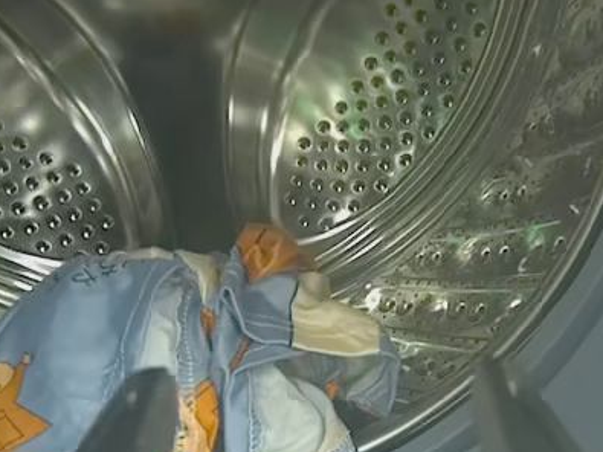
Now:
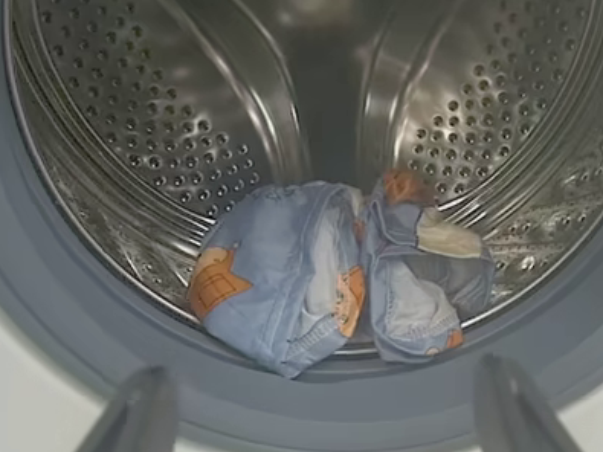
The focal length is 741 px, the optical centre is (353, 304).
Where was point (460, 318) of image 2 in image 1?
[356, 442]
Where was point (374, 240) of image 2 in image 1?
[229, 342]
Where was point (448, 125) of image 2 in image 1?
[336, 131]
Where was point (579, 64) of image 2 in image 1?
[493, 55]
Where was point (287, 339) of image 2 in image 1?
out of view
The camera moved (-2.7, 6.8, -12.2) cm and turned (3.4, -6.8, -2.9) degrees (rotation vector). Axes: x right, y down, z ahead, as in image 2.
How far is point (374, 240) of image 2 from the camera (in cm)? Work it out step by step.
Match in image 1: (229, 342)
Lens distortion: small
Corrected for the turn = (229, 342) rotated by (-3.4, 6.8, 2.9) degrees = (315, 381)
Disparity in y = 381 - 240 = 141 px
Pixels from centre = 381 - 304 = 77 px
Depth = (focal length * move down - pixels from centre * move ahead) / disparity = (741 * 6.8 - 77 * (-12.2)) / 141 = (5038.8 - (-939.4)) / 141 = 5978.2 / 141 = 42.4 cm
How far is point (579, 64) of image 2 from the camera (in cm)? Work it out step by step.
Match in image 1: (493, 55)
Lens distortion: small
Corrected for the turn = (493, 55) rotated by (-3.4, 6.8, 2.9) degrees = (595, 106)
Disparity in y = 106 - 64 = 42 px
Pixels from centre = 106 - 304 = -198 px
Depth = (focal length * move down - pixels from centre * move ahead) / disparity = (741 * 6.8 - (-198) * (-12.2)) / 42 = (5038.8 - 2415.6) / 42 = 2623.2 / 42 = 62.5 cm
